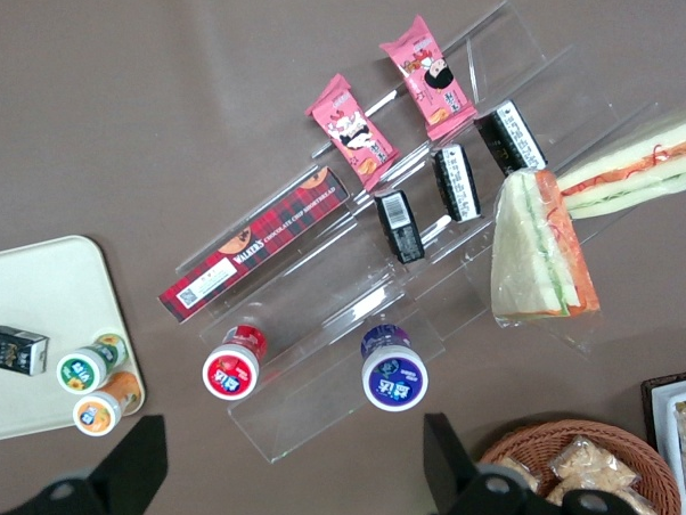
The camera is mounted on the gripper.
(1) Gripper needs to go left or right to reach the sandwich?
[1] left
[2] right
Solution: [2] right
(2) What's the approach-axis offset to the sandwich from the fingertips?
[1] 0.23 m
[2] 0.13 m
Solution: [1] 0.23 m
